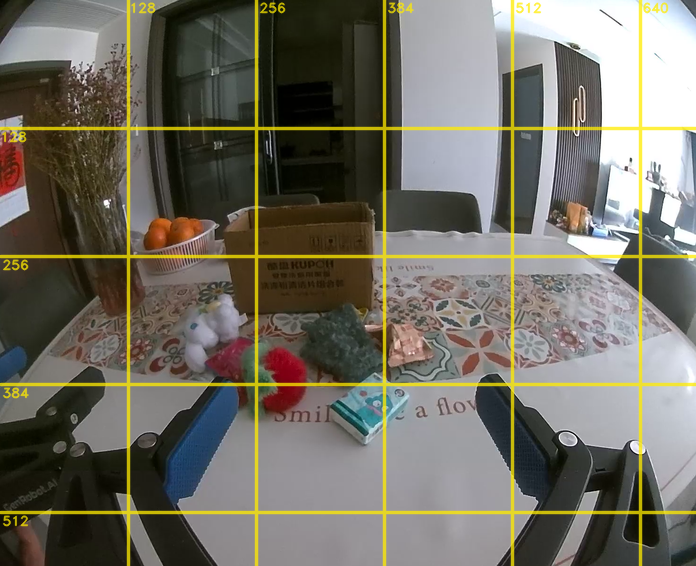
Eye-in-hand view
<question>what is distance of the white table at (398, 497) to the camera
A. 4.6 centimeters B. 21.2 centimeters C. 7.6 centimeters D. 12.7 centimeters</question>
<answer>B</answer>
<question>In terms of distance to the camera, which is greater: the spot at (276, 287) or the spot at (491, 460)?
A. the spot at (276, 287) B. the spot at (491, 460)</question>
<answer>A</answer>
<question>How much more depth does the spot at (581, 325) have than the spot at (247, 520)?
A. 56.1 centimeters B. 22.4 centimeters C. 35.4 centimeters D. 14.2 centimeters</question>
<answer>B</answer>
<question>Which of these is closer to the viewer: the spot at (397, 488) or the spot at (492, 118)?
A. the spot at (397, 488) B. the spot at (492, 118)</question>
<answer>A</answer>
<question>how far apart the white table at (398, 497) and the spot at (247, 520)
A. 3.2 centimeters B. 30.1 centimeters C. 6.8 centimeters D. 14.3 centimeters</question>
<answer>D</answer>
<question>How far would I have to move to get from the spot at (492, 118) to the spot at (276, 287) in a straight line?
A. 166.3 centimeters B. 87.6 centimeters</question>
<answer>A</answer>
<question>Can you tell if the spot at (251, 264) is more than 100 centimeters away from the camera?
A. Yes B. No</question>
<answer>B</answer>
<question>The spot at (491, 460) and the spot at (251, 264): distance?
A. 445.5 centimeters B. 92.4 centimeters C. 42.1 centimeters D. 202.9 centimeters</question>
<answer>C</answer>
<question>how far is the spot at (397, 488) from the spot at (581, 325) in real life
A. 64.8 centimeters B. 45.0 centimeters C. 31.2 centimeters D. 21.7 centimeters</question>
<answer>B</answer>
